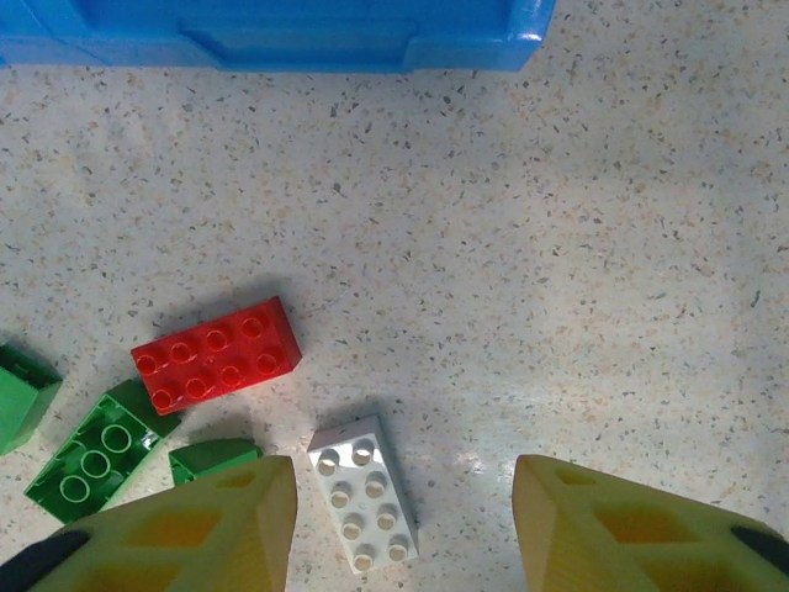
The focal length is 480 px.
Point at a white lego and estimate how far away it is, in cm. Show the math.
Location: (360, 492)
Edges: (340, 427), (387, 564)
Size in pixels = sqrt((387 - 340)^2 + (564 - 427)^2) = 145 px
Actual size ≈ 6.5 cm
Depth = focal length * actual size / size in pixels = 480 * 6.5 / 145 = 21.5 cm
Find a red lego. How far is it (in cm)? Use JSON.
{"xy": [216, 355], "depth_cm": 20.2}
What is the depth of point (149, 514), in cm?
6.9
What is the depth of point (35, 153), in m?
0.209
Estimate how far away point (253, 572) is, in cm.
6.9
